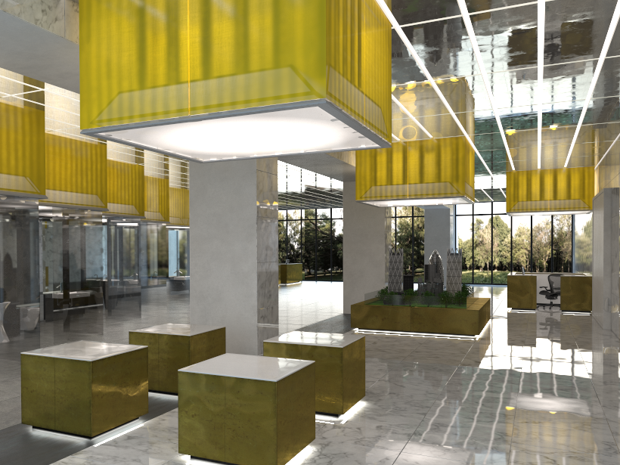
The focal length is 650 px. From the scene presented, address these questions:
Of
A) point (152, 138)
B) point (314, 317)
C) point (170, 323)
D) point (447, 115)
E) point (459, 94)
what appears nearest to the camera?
point (152, 138)

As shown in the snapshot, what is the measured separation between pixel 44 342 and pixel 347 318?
12214 mm

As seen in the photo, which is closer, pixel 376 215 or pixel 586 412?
pixel 586 412

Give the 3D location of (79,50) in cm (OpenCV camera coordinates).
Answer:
(-302, -248, 832)

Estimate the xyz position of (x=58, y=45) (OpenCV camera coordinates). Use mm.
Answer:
(-3211, -2482, 8059)

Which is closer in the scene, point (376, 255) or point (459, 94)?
point (459, 94)

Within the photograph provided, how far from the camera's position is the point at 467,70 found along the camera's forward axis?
1318 centimetres

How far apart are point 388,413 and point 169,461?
14.3 ft

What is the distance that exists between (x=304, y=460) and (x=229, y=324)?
6219 millimetres

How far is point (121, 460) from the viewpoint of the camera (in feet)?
25.3

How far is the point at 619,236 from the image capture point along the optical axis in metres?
21.8

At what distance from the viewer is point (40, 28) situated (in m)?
7.38

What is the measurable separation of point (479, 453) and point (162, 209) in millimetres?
21805

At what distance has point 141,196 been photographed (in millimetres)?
24113

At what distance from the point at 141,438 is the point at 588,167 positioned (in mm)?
25746

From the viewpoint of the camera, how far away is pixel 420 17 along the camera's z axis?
998cm

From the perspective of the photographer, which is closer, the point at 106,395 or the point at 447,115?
the point at 106,395

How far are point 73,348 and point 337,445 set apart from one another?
4.02 m

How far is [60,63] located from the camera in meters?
8.84

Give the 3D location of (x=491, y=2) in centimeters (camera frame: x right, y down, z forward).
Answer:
(228, -301, 964)

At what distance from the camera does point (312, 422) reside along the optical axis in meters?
8.86

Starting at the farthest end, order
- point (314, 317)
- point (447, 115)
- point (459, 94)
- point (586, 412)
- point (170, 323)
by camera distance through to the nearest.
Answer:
point (314, 317), point (447, 115), point (459, 94), point (170, 323), point (586, 412)

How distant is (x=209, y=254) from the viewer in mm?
14430
